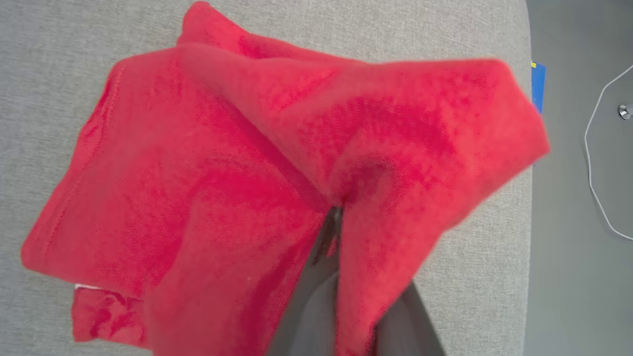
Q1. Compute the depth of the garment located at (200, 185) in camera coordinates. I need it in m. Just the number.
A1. 0.163

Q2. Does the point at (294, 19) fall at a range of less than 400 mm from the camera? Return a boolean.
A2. true

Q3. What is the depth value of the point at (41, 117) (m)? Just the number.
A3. 0.202

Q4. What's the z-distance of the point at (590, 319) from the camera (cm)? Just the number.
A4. 105.6

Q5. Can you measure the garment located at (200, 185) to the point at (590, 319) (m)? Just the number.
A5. 1.423

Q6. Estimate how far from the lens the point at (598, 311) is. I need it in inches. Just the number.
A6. 42.0

